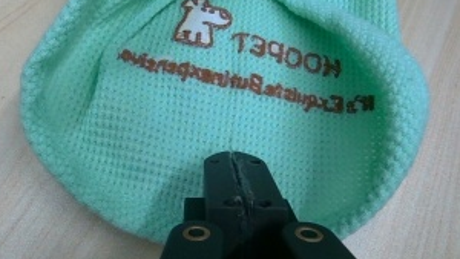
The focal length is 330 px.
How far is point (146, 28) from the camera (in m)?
0.11
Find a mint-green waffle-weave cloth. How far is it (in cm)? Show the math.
Position in the image: (187, 68)
Edge pixels: (22, 108), (427, 108)
Apparent size = 427 - 22 = 405 px
Real size: about 11.4 cm
Depth = focal length * real size / apparent size = 330 * 11.4 / 405 = 9.3 cm
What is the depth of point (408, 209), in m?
0.12
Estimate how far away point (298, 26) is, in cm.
11.5
